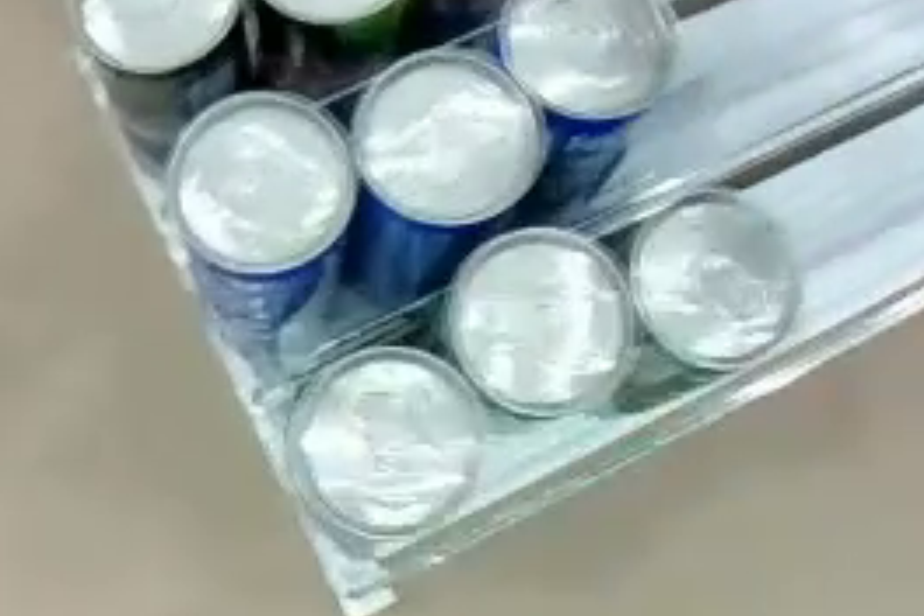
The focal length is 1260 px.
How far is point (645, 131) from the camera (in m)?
0.483
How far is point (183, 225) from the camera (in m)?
0.341
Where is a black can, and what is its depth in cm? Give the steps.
Location: (159, 1)
Edge pixels: (81, 59), (242, 10)
Size in pixels = sqrt((242 - 81)^2 + (59 - 10)^2) = 168 px
Real size ≈ 5.0 cm
Distance from the camera = focal length * real size / size in pixels = 1260 * 5.0 / 168 = 37.5 cm
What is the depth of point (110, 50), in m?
0.363
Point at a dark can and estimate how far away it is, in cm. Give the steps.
Location: (446, 138)
Edge pixels: (357, 113), (489, 234)
Size in pixels = sqrt((489 - 357)^2 + (234 - 113)^2) = 179 px
Real size ≈ 5.0 cm
Distance from the camera = focal length * real size / size in pixels = 1260 * 5.0 / 179 = 35.2 cm
